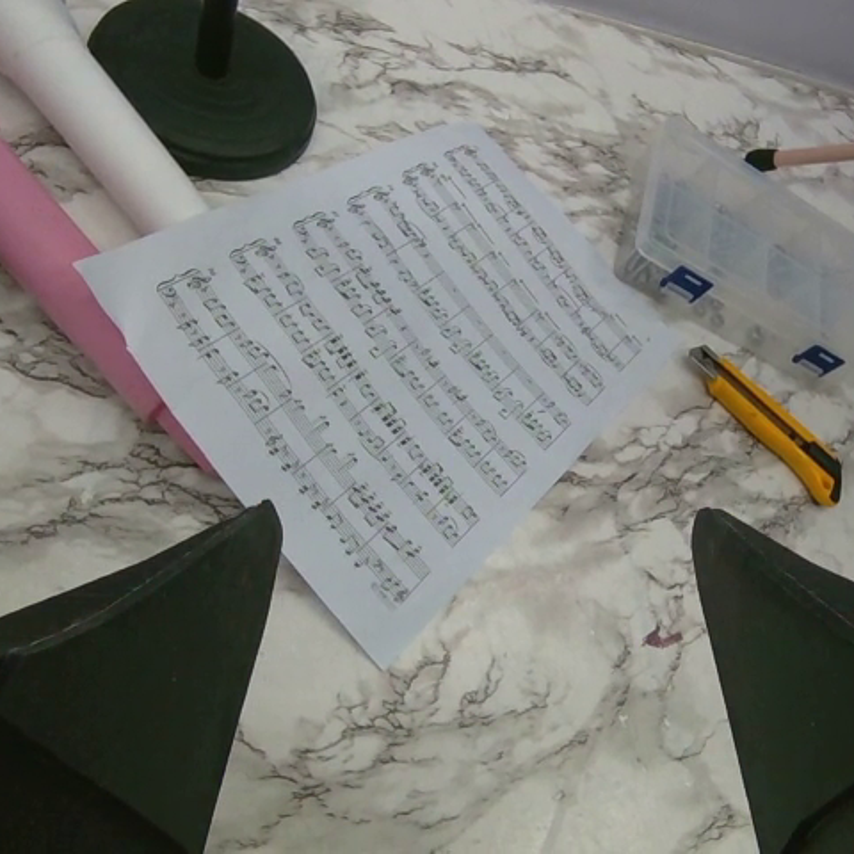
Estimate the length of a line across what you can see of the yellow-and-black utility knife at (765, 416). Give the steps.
Actual size ≈ 14.1 cm
Opposite edges: (697, 347), (841, 493)
Apparent size = √((841 - 697)² + (493 - 347)²) = 205 px
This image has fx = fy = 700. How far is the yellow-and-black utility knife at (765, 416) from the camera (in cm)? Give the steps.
Distance from the camera = focal length × actual size / apparent size = 700 × 14.1 / 205 = 48.1 cm
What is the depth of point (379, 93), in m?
0.45
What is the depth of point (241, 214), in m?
0.33
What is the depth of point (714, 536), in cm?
13.5
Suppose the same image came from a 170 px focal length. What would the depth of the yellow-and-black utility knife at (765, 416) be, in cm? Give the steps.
Distance from the camera = focal length × actual size / apparent size = 170 × 14.1 / 205 = 11.7 cm
